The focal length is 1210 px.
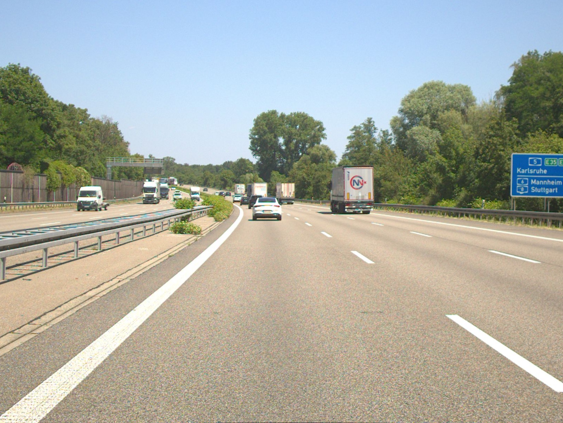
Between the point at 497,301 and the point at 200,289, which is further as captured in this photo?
the point at 200,289

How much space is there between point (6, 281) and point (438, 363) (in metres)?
11.6

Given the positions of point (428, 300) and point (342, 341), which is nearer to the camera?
point (342, 341)

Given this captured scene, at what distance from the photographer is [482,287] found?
19798mm

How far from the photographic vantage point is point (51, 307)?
16.4 meters

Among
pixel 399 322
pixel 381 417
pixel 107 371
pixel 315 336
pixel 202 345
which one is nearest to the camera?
pixel 381 417

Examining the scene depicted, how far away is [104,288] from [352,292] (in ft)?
13.2

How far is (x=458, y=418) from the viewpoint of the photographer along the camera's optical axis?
832 cm

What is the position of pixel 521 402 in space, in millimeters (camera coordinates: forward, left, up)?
(8955, -1781, -1404)

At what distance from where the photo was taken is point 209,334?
13238mm

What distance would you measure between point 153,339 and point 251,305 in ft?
13.5

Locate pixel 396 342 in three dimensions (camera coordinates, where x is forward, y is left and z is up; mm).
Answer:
(12590, -1196, -1353)

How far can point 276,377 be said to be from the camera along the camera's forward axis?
10151 mm

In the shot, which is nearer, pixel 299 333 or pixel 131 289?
pixel 299 333

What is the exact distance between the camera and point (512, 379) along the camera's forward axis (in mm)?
9988

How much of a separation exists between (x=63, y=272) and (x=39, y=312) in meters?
7.62

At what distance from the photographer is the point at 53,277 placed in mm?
21620

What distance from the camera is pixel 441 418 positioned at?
8349mm

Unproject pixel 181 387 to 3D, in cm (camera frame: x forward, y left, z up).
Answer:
(959, 80, -138)

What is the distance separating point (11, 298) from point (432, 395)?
9.62m

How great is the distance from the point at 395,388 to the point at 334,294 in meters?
8.97

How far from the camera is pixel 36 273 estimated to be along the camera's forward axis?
74.2 ft

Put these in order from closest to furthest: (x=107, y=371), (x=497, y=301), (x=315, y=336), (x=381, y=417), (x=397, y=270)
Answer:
1. (x=381, y=417)
2. (x=107, y=371)
3. (x=315, y=336)
4. (x=497, y=301)
5. (x=397, y=270)
